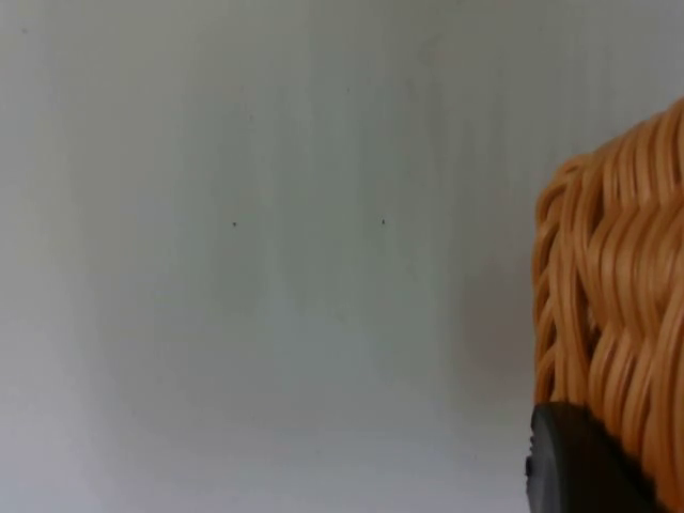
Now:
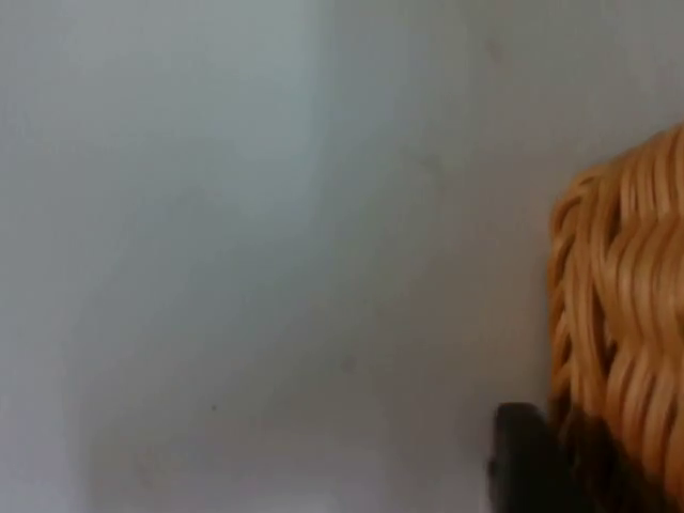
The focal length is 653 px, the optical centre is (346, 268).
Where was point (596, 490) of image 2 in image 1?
on the gripper
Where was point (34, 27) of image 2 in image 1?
out of view
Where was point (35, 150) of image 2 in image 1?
out of view
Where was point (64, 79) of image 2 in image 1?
out of view
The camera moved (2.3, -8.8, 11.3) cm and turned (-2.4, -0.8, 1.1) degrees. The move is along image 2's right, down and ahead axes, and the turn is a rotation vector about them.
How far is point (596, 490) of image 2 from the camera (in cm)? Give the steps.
Match in image 1: it moves with the camera, so can't triangulate
Depth by eye ≈ 11.6 cm
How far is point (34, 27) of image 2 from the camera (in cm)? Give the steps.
Match in image 1: out of view, so can't triangulate
Depth by eye ≈ 9.0 cm
